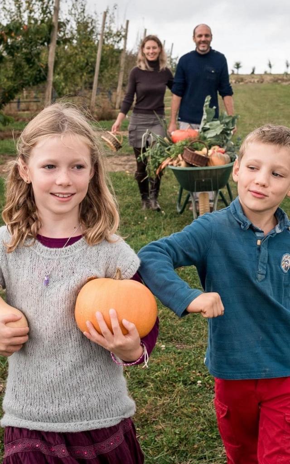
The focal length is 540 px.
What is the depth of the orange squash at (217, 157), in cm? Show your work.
Endpoints: (208, 157), (229, 157)
True size ~ 23.3 cm
Size in the image = 229 - 208 = 21 px
Distance from the camera = focal length * true size / size in the image = 540 * 23.3 / 21 = 599.1 cm
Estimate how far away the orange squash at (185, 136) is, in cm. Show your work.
Endpoints: (170, 137), (198, 131)
True size ~ 33.2 cm
Size in the image = sqrt((198 - 170)**2 + (137 - 131)**2) = 29 px
Distance from the camera = focal length * true size / size in the image = 540 * 33.2 / 29 = 618.2 cm
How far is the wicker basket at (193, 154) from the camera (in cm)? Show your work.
Endpoints: (197, 139), (197, 166)
True size ~ 30.0 cm
Size in the image = 166 - 139 = 27 px
Distance from the camera = focal length * true size / size in the image = 540 * 30.0 / 27 = 600.0 cm
